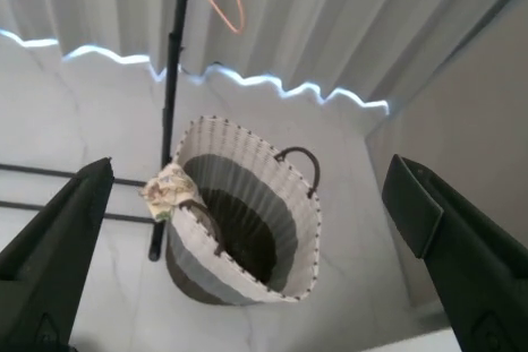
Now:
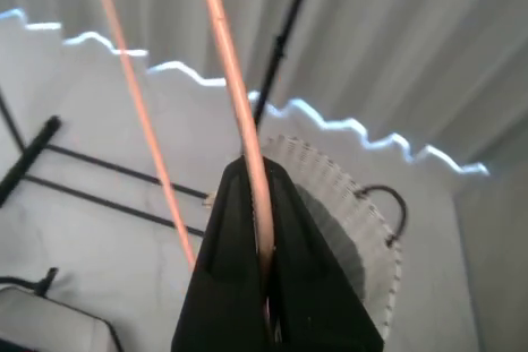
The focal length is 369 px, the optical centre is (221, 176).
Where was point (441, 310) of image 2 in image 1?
[367, 234]
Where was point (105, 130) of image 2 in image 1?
[28, 135]
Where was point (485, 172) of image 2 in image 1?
[386, 107]
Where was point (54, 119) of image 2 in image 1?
out of view
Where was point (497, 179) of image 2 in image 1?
[398, 112]
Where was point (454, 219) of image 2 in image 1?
[367, 153]
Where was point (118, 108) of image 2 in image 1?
[36, 110]
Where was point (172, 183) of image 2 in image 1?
hidden
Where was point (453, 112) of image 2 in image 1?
[350, 60]
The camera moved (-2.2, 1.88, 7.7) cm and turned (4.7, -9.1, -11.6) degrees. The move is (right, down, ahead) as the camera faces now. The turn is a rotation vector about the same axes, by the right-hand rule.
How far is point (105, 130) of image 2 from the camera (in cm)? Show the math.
Same point in image 1: (28, 135)
Lens distortion: small
With the camera's turn undone = (28, 135) rotated by (-4.7, 9.1, 11.6) degrees = (107, 137)
Shift in y = 137 - 130 = 7 px, too small to triangulate
Depth by eye ≈ 138.9 cm
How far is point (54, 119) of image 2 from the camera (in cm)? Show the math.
Same point in image 1: out of view, so can't triangulate
Depth by eye ≈ 134.0 cm
